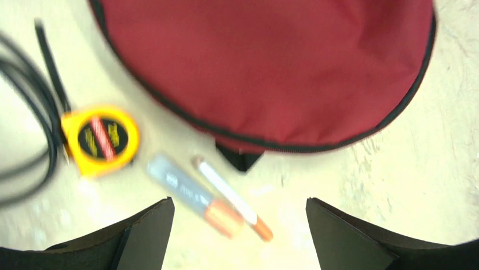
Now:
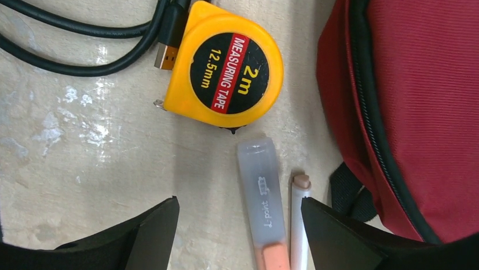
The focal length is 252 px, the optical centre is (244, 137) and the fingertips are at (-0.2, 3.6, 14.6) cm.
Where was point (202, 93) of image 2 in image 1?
[97, 158]
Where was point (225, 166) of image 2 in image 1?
[149, 184]
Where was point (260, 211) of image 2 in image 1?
[185, 194]
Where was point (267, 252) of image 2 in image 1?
[208, 214]
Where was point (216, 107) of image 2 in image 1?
[110, 159]
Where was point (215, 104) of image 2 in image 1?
[108, 158]
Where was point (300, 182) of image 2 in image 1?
[197, 161]
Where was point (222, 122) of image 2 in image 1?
[120, 165]
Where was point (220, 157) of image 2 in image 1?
[142, 182]
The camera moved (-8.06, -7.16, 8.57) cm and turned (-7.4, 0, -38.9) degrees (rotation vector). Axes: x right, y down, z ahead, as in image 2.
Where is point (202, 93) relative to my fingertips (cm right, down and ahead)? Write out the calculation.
Match in image 1: (97, 158)
Lens distortion: small
Without the rotation = (97, 158) rotated by (7.4, 0, 38.9) degrees = (124, 29)
Shift in x = 124 - 202 = -78 px
Pixels from centre = 124 - 244 = -120 px
Depth = (focal length · move right - pixels from centre · move ahead) / shift = (252 · (-8.06) - (-120) · 8.57) / (-78) = (-2031.12 - (-1028.4)) / (-78) = -1002.72 / (-78) = 12.9 cm
Right of the camera = (x - centre x) · depth / focal length = (202 - 244) · 12.9 / 252 = -2.2 cm
Down from the camera = (y - centre y) · depth / focal length = (93 - 137) · 12.9 / 252 = -2.3 cm
From the fingertips = (right, down, depth) - fingertips = (-2.2, -2.3, 12.9) - (-0.2, 3.6, 14.6) = (-2.0, -5.9, -1.7) cm
If I closed now, would that point be between the fingertips? no
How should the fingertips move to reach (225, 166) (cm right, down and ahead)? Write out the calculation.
Match in image 1: (149, 184)
Lens distortion: small
Without the rotation = (149, 184) rotated by (7.4, 0, 38.9) degrees = (151, 84)
Shift in y = 84 - 166 = -82 px
Pixels from centre = 84 - 137 = -53 px
Depth = (focal length · move down - pixels from centre · move ahead) / shift = (252 · (-7.16) - (-53) · 8.57) / (-82) = (-1804.32 - (-454.21)) / (-82) = -1350.11 / (-82) = 16.5 cm
Right of the camera = (x - centre x) · depth / focal length = (225 - 244) · 16.5 / 252 = -1.2 cm
Down from the camera = (y - centre y) · depth / focal length = (166 - 137) · 16.5 / 252 = 1.9 cm
From the fingertips = (right, down, depth) - fingertips = (-1.2, 1.9, 16.5) - (-0.2, 3.6, 14.6) = (-1.0, -1.7, 1.9) cm
If I closed now, would that point be between the fingertips? no
